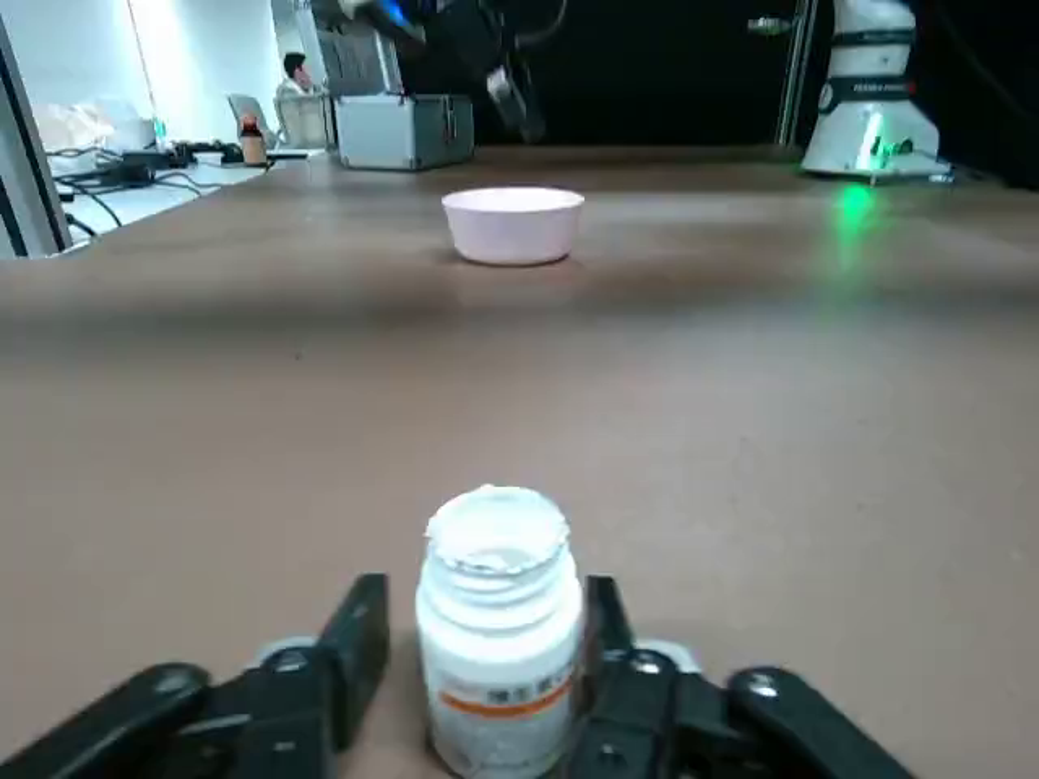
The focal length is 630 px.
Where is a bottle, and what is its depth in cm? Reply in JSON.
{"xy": [499, 601], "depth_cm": 11.1}
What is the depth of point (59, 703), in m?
0.151
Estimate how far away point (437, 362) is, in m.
0.337
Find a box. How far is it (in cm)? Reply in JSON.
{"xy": [387, 130], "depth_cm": 109.7}
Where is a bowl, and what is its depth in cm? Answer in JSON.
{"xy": [507, 226], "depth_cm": 49.1}
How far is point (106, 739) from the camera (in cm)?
8.7
